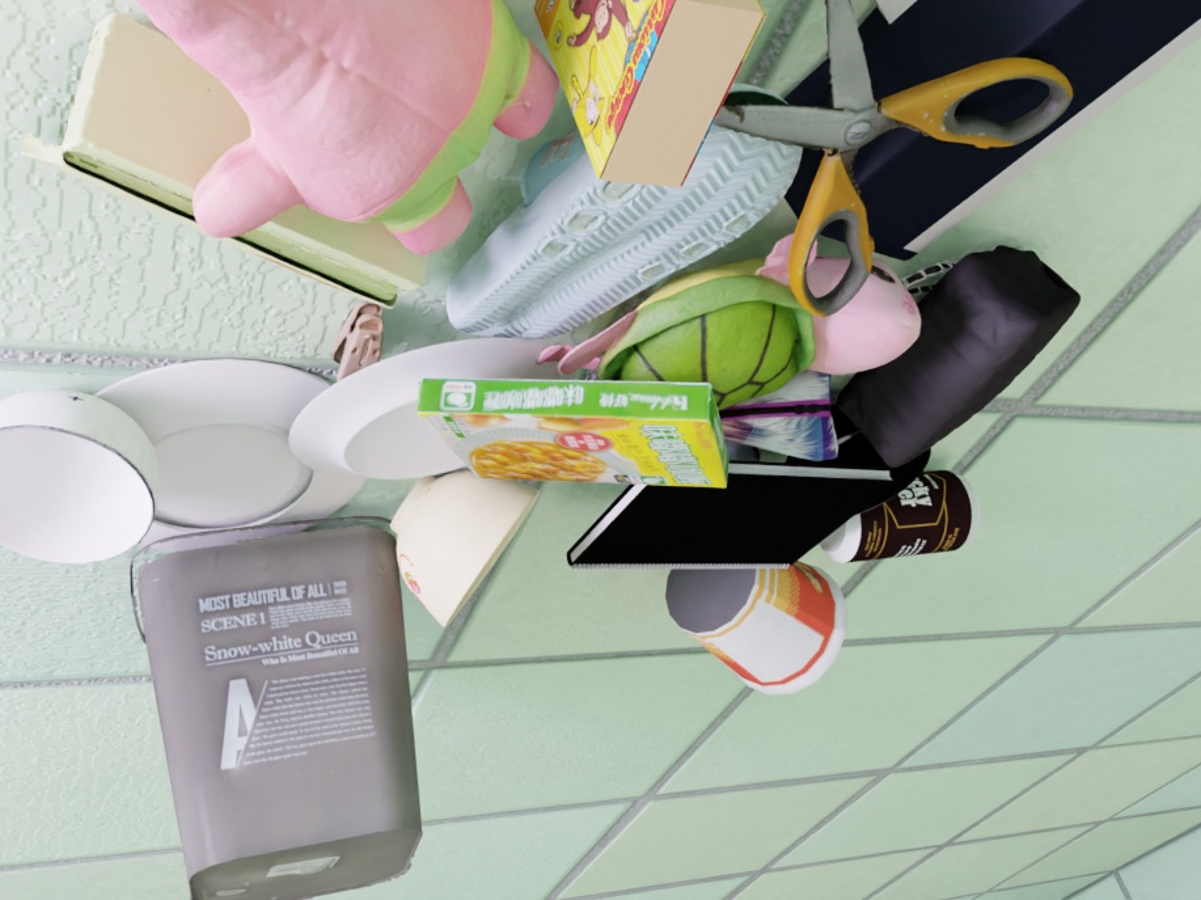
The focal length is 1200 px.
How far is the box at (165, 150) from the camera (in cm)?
59.3
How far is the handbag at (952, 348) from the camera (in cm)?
83.9
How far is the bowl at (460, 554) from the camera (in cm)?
86.0
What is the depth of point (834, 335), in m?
0.69
